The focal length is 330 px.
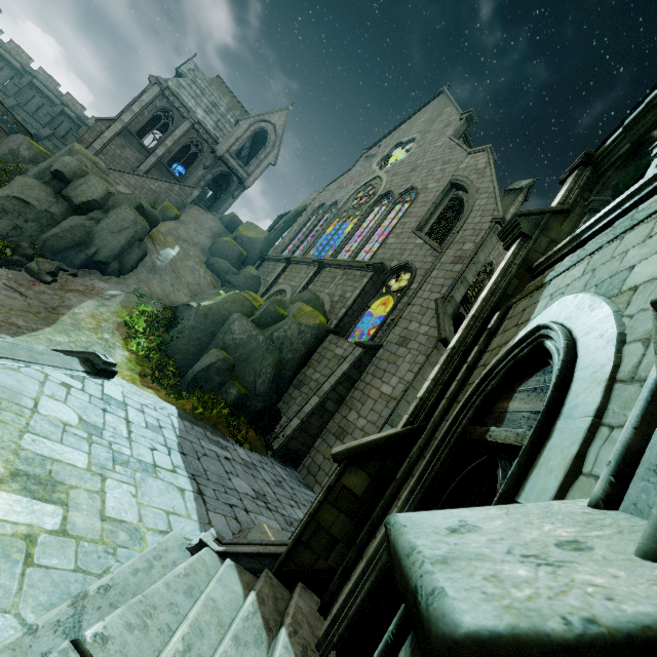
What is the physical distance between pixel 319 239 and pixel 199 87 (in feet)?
68.8

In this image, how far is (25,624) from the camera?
265 cm

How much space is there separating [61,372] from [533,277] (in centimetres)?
968

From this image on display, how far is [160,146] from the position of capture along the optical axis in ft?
99.3

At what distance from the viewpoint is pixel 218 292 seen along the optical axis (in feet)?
61.8

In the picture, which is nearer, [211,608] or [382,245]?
[211,608]

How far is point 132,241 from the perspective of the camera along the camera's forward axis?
1766cm

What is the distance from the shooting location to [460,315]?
61.4ft

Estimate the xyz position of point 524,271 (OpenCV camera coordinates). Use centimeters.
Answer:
(331, -96, 556)

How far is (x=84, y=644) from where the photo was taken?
257 centimetres

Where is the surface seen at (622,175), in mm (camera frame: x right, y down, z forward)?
(4935, -2575, 5512)

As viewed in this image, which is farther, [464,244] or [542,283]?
[464,244]

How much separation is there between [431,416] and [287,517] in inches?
215

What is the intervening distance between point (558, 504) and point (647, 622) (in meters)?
0.61

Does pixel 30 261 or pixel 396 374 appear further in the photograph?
pixel 30 261

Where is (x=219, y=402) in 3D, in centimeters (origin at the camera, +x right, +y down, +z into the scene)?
(-398, 271, 1195)

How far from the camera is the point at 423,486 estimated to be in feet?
12.1

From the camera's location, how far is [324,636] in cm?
342

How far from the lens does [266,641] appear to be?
11.2 ft

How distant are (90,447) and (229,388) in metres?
7.68

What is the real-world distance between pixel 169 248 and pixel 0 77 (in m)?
37.3

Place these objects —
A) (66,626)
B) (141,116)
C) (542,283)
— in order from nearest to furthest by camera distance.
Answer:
(66,626) → (542,283) → (141,116)

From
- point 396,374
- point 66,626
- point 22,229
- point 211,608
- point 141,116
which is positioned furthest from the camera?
point 141,116
